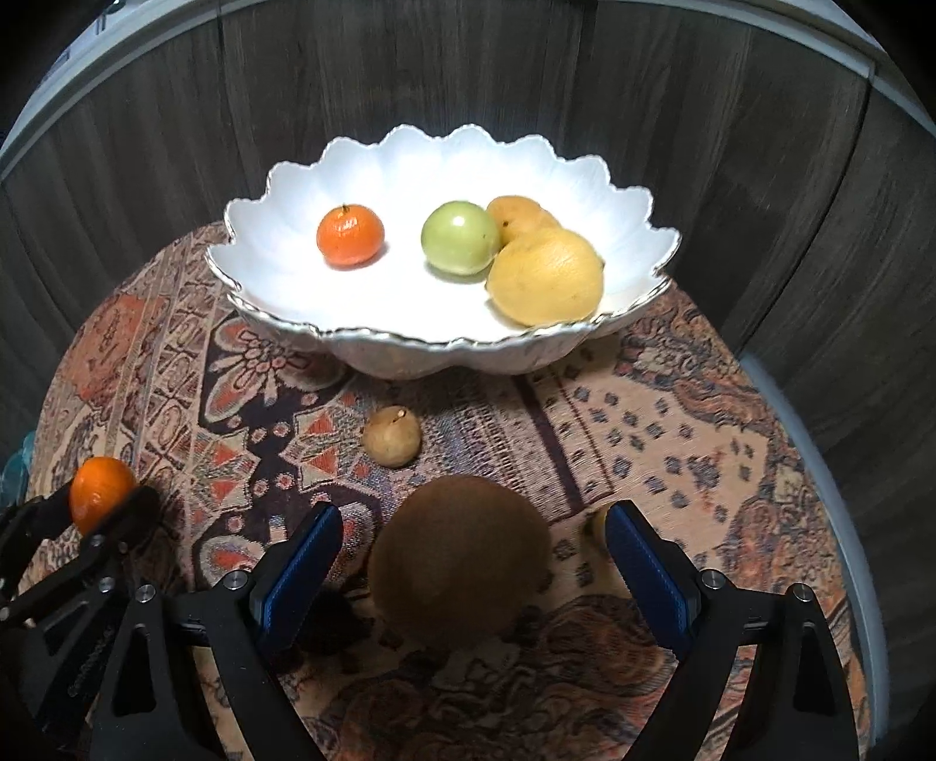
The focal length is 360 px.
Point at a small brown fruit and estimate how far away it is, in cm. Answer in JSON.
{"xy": [391, 436], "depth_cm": 14.5}
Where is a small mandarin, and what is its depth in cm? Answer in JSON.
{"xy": [350, 235], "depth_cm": 20.6}
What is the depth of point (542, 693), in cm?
10.5
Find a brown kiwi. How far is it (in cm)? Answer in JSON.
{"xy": [460, 562], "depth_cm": 9.6}
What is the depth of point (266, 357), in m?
0.191
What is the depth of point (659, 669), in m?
0.107
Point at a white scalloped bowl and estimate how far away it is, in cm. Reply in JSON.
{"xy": [410, 343], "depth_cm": 11.3}
